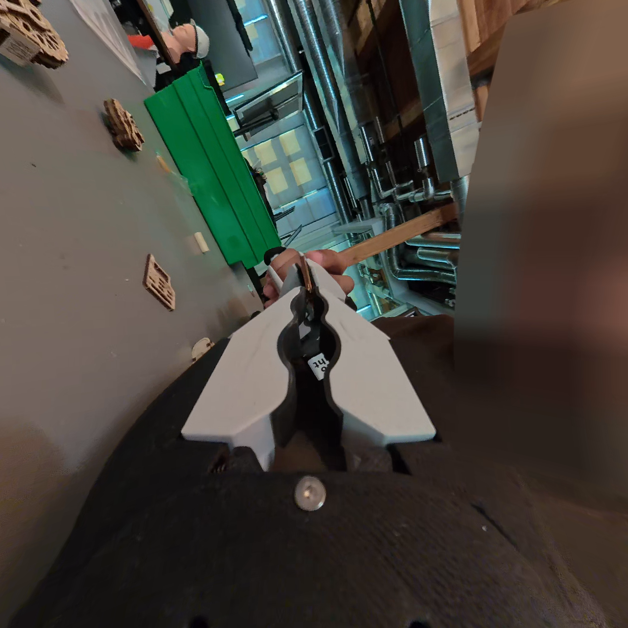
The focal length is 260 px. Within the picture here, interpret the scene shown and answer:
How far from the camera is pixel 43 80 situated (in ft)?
0.537

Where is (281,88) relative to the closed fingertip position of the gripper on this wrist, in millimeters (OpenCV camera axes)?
(-130, -898, 912)

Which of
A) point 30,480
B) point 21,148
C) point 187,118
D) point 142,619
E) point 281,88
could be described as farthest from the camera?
point 281,88

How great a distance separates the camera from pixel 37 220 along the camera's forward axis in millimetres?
114

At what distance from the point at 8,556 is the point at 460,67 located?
3249mm

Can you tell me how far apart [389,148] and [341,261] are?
15.936 ft

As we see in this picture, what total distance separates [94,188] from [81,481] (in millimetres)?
169

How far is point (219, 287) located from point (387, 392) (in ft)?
1.042

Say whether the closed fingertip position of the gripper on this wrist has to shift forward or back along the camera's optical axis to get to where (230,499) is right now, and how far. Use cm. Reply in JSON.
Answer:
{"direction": "back", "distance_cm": 10.3}

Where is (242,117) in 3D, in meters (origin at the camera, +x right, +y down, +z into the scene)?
(-0.301, -0.831, 1.115)

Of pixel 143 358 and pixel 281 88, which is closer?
pixel 143 358

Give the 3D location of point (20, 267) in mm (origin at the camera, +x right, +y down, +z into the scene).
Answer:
(-108, -17, 97)

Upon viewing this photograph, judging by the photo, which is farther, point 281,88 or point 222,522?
point 281,88

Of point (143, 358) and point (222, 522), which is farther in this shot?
point (143, 358)

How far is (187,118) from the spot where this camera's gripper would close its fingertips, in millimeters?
420

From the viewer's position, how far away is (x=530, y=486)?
0.207 metres

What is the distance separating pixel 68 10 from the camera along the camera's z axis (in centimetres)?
25.8

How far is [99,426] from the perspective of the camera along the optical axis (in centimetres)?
10.0

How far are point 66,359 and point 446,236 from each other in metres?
3.164

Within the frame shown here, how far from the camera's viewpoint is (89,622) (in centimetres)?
3.7

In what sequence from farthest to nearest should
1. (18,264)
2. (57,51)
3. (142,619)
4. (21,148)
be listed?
(57,51), (21,148), (18,264), (142,619)

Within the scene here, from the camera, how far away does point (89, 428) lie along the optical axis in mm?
96

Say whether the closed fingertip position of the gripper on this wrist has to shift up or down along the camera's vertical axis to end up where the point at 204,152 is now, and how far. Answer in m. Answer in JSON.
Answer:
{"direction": "up", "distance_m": 0.238}

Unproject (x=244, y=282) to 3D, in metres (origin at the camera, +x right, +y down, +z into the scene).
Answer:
(-0.145, -0.066, 0.554)

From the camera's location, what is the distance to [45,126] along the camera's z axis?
147 millimetres

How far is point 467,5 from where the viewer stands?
2.489 m

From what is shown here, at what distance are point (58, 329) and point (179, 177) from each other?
360mm
